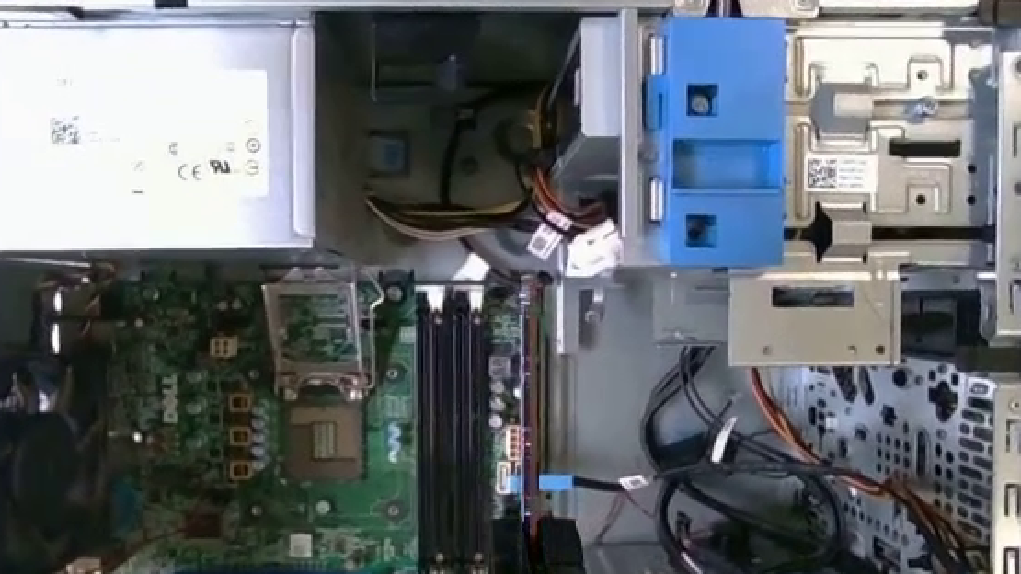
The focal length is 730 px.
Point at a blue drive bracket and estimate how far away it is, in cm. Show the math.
Position in the image: (716, 94)
Endpoints: (715, 17), (715, 267)
Size in the image = 267 − 17 = 250 px
Physical size ≈ 8.2 cm
Distance = focal length × physical size / size in the image = 730 × 8.2 / 250 = 23.9 cm
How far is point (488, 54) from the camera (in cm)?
32.0
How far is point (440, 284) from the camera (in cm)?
39.0
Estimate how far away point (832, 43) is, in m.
0.245
